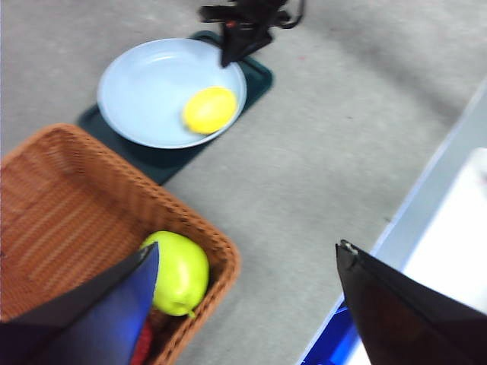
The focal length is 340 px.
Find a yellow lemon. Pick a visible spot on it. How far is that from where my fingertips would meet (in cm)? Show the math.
Where the fingertips would meet: pixel (251, 265), depth ≈ 12.3 cm
Yellow lemon: pixel (209, 110), depth ≈ 46.5 cm
Forward = object depth − fingertip depth = 46.5 − 12.3 = 34.2 cm
Right of the fingertips ≈ -5.4 cm
Down from the fingertips ≈ -12.7 cm
Distance = √(forward² + right² + down²) = √(34.2² + (-5.4)² + (-12.7)²) = 36.9 cm
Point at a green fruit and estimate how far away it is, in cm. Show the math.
Position in the image: (181, 272)
Edge pixels: (170, 232), (187, 315)
Apparent size = √((187 − 170)² + (315 − 232)²) = 85 px
Real size ≈ 8.2 cm
Distance = focal length × real size / apparent size = 340 × 8.2 / 85 = 32.8 cm
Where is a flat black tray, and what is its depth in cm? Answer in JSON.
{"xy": [255, 76], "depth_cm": 54.3}
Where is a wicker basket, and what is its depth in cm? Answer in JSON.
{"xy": [62, 198], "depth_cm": 43.6}
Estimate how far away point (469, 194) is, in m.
0.46
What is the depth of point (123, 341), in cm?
10.1
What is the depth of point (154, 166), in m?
0.47
